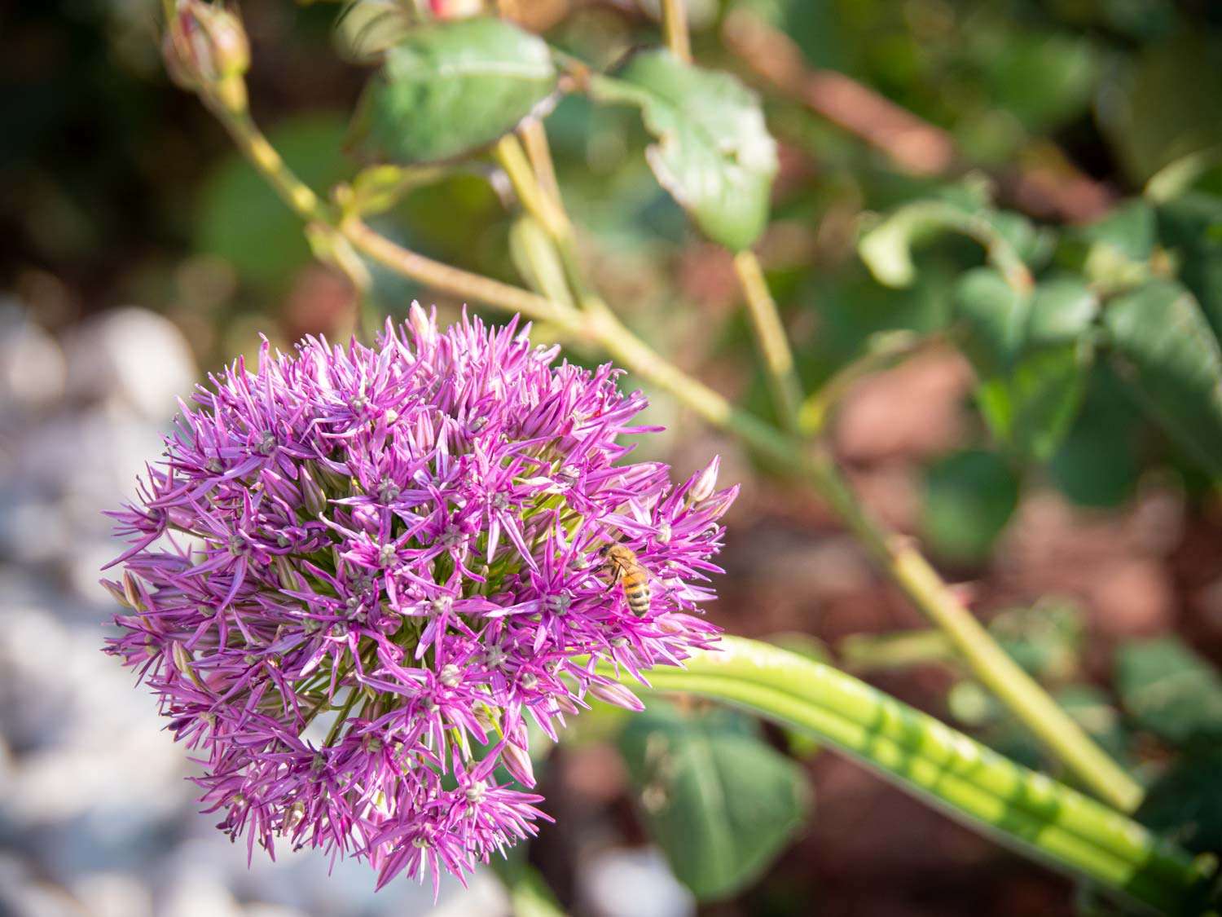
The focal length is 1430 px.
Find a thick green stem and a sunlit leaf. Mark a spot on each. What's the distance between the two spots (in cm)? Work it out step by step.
Thick green stem: at (716, 416), depth ≈ 28.5 cm
Sunlit leaf: at (454, 90), depth ≈ 24.9 cm
Gap across the image ≈ 7.4 cm
Depth gap = 28.5 − 24.9 = 3.6 cm
Total distance = √(gap across the image² + depth gap²) = √(7.4² + 3.6²) = 8.2 cm
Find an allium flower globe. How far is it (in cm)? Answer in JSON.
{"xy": [401, 584], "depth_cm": 21.0}
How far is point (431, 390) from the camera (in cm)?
22.0
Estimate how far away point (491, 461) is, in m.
0.213
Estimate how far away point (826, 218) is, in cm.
40.8
